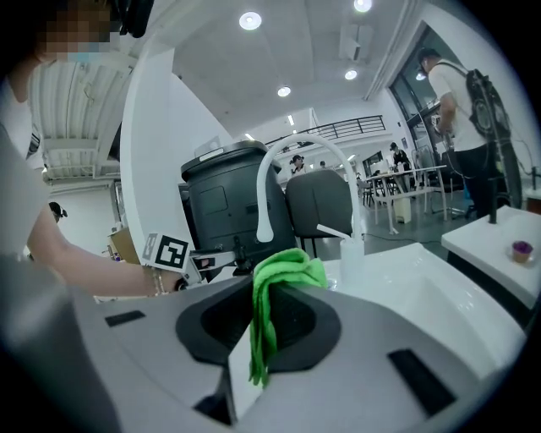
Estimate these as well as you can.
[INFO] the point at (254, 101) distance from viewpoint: 380.7 cm
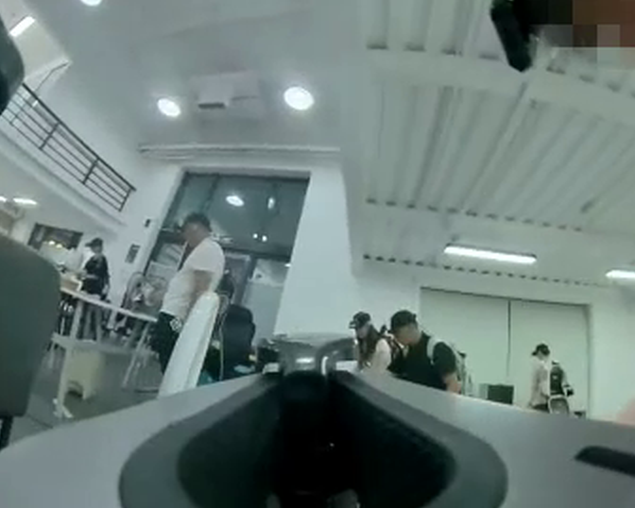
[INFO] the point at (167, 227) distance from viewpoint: 561.0 cm
